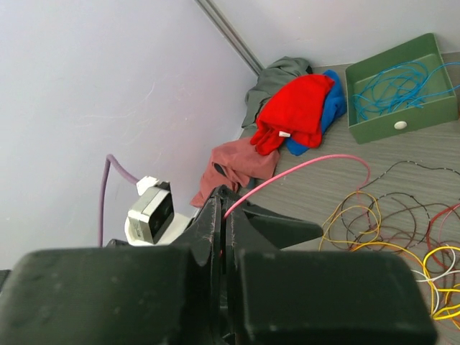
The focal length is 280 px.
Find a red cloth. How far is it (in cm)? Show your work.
Position in the image: (292, 111)
Opposite edges: (263, 108), (320, 120)
Span in the image = √((320 − 263)² + (120 − 108)²) = 58 px
True span ≈ 14.9 cm
Depth = focal length × true span / span in the image = 280 × 14.9 / 58 = 71.9 cm
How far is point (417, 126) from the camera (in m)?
0.547
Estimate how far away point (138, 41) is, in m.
0.722
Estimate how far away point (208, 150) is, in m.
0.927
